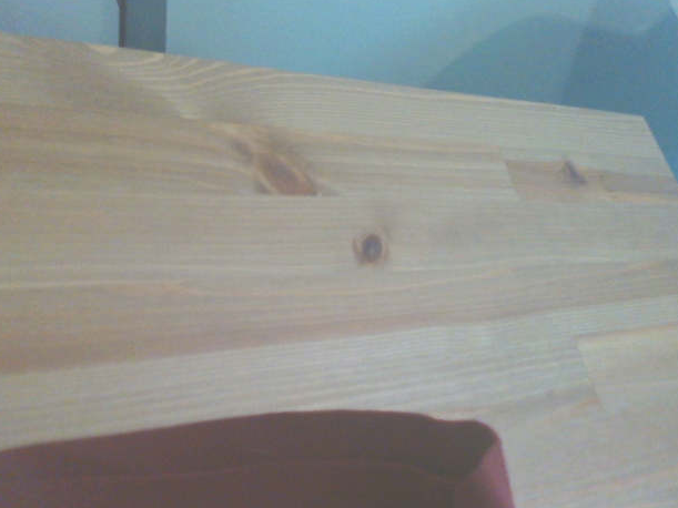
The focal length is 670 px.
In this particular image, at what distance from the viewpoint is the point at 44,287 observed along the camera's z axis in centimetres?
26.3

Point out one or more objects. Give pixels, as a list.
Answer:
- shorts [263, 468]

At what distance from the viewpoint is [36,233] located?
0.893ft

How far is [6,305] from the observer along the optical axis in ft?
0.835

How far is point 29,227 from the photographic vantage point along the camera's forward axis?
0.893 ft
